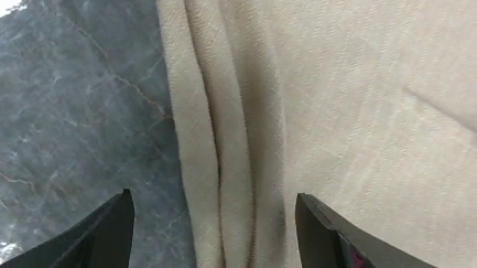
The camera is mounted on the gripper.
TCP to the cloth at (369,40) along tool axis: 3.0 inches.
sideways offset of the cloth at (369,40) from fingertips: Right: 2.7 inches.
